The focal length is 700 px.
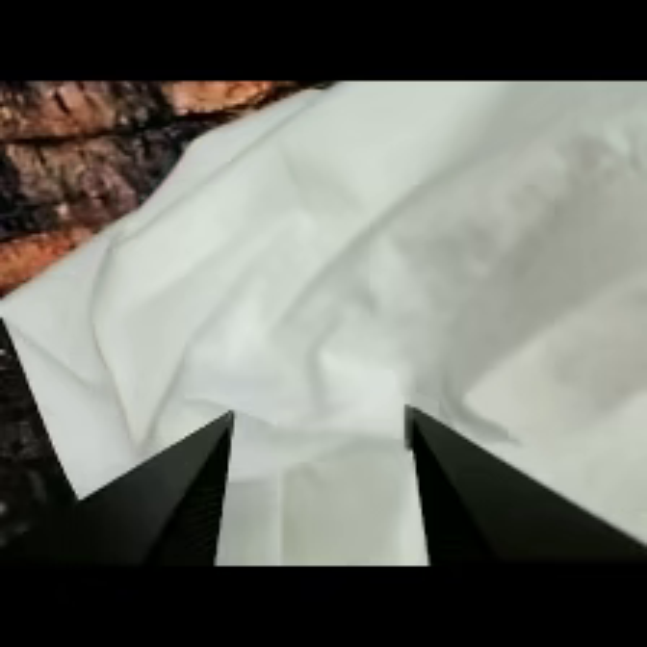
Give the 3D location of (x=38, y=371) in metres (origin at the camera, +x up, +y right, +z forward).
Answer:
(-0.015, -0.110, 0.290)

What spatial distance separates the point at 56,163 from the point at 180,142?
0.048 m

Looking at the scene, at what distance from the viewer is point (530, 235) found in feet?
0.945

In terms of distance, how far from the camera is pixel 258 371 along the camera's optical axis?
276 mm

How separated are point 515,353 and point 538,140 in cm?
9.1

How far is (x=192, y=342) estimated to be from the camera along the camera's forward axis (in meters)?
0.276

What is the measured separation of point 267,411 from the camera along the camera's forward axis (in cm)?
28.1

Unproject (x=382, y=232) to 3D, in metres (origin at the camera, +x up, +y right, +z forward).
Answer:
(0.042, 0.032, 0.279)

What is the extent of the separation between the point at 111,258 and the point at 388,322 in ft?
0.374

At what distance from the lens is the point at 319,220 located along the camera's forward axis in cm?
27.4

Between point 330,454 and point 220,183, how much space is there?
0.387 feet

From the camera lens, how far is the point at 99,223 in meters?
0.272

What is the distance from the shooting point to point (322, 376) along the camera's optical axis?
280 mm

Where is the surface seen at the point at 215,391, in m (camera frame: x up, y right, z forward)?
(-0.022, -0.035, 0.279)

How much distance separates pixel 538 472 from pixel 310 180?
0.561ft

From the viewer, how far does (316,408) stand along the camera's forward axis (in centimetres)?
28.3

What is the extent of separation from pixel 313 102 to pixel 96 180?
8.9 cm

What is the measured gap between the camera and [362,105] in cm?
26.8
